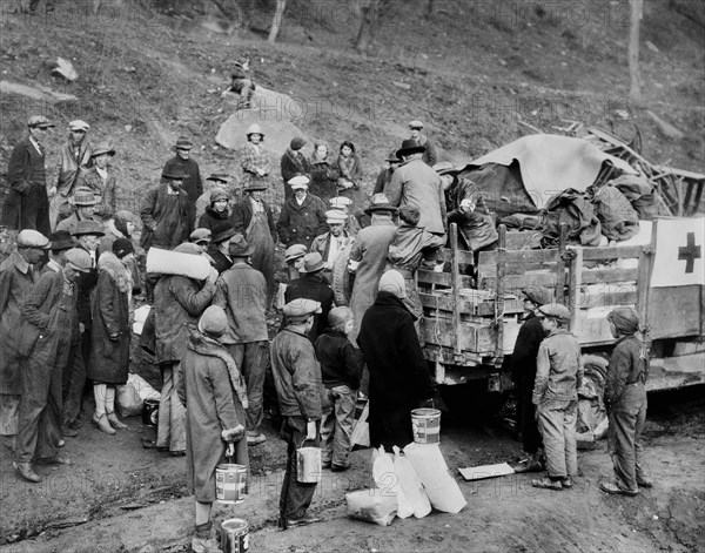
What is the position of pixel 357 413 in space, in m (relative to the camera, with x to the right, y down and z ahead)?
(0.05, 1.40, 9.96)

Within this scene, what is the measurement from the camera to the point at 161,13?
23.9m

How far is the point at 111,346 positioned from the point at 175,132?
28.3 ft

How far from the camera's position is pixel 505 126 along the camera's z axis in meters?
22.5

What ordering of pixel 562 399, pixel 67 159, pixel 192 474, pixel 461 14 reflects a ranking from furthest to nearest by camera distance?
1. pixel 461 14
2. pixel 67 159
3. pixel 562 399
4. pixel 192 474

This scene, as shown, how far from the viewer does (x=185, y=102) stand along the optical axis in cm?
1834

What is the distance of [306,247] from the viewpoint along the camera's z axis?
11.2 metres

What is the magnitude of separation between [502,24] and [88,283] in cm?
2400

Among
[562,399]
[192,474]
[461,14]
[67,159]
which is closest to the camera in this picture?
[192,474]

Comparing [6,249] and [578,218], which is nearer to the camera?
[578,218]

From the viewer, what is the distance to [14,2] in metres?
19.9

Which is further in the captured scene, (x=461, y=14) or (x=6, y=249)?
(x=461, y=14)

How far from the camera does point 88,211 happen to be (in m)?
10.5

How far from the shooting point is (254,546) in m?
7.73

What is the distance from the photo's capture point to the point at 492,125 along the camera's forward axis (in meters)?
22.2

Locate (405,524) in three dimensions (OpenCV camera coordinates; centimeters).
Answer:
(45, 209, 824)

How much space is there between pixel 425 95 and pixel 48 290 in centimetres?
1508

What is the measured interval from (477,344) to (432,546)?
2.10 m

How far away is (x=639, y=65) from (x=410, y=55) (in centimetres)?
932

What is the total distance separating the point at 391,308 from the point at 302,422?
4.11ft

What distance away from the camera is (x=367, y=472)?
947 centimetres

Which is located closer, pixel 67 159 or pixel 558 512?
pixel 558 512

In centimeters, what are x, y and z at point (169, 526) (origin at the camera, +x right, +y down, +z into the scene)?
(-152, 209, 816)
